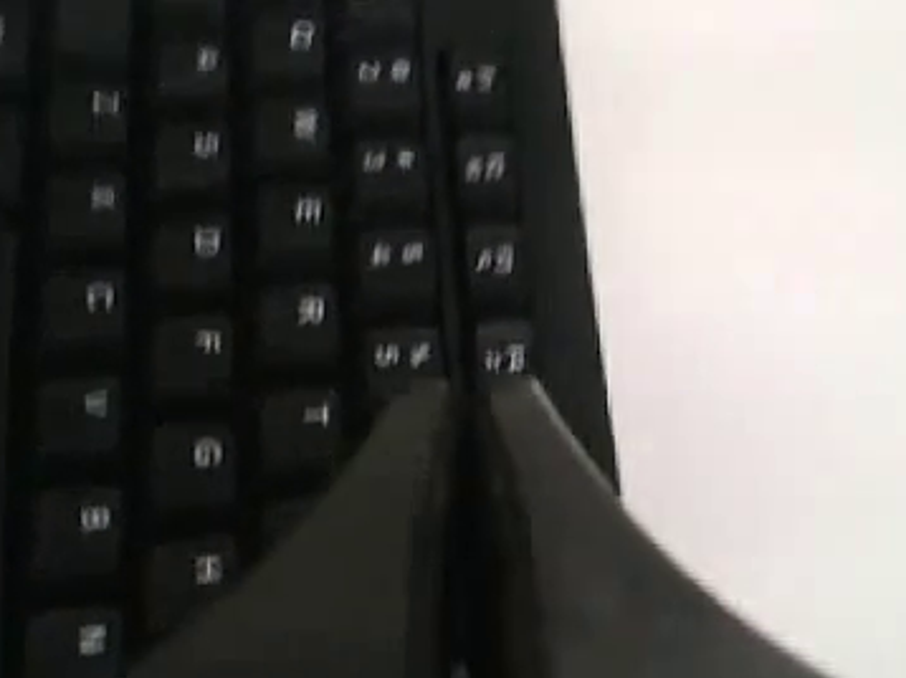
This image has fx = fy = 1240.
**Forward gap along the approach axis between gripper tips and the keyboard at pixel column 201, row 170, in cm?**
12 cm

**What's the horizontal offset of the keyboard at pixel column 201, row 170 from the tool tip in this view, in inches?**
left by 2 in

